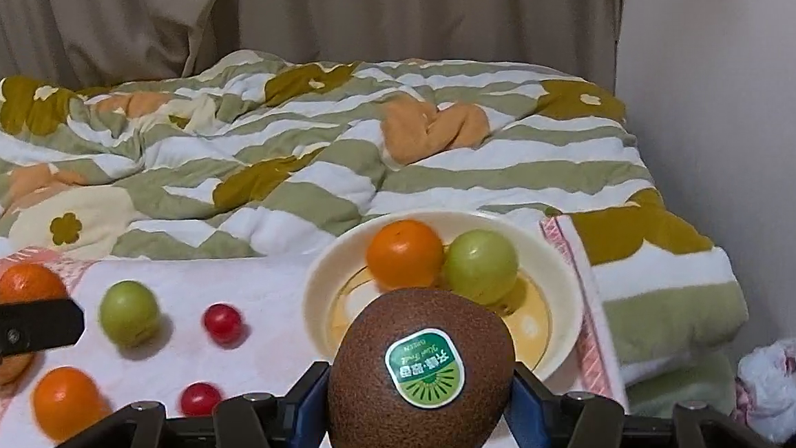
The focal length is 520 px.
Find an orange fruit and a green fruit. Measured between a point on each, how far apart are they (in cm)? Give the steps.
Orange fruit: at (405, 253), depth ≈ 37.6 cm
Green fruit: at (130, 309), depth ≈ 34.9 cm
Offset in the image plane ≈ 21.4 cm
Depth offset = 37.6 - 34.9 = 2.7 cm
Distance = √(offset in the image plane² + depth offset²) = √(21.4² + 2.7²) = 21.6 cm
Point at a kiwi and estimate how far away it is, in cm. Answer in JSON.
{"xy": [413, 415], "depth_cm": 11.5}
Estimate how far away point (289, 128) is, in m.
1.025
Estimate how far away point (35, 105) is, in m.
0.983
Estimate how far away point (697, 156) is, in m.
0.924
